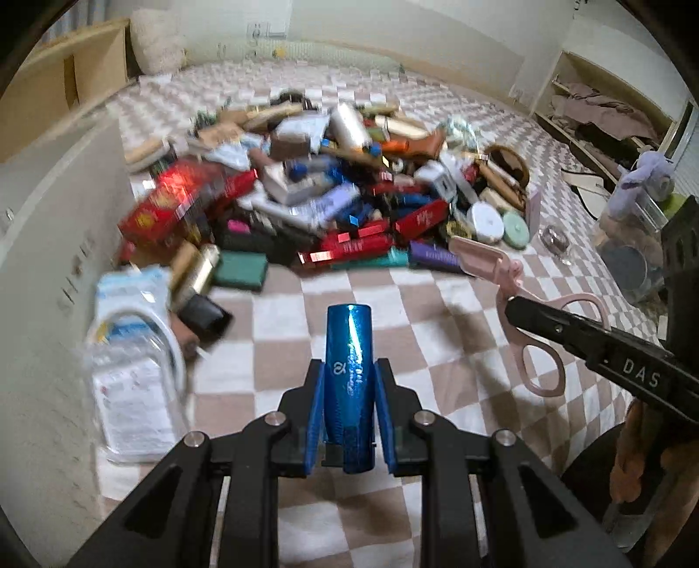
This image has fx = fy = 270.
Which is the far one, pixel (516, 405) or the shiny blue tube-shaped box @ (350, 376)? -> pixel (516, 405)
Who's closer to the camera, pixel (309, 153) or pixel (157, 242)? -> pixel (157, 242)
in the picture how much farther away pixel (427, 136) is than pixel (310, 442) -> 9.2 inches
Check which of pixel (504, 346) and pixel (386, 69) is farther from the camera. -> pixel (386, 69)
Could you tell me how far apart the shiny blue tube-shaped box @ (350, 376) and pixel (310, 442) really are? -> 1.7 inches
